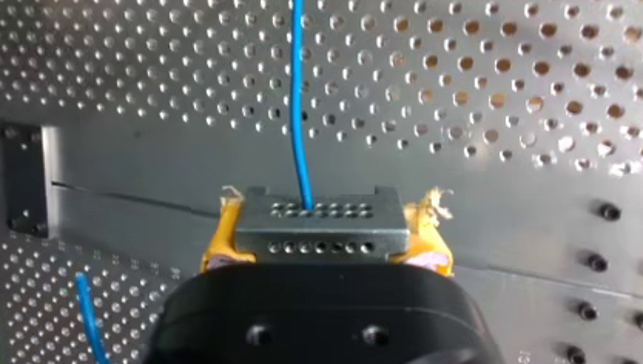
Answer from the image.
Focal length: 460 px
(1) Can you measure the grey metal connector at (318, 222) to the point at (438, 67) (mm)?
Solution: 193
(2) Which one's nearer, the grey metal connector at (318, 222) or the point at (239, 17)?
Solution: grey metal connector at (318, 222)
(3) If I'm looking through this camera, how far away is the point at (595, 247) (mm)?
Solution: 262
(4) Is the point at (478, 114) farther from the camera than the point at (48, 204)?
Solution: No
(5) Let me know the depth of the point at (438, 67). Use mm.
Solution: 276
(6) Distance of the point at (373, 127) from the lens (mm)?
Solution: 296
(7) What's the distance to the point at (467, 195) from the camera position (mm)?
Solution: 282
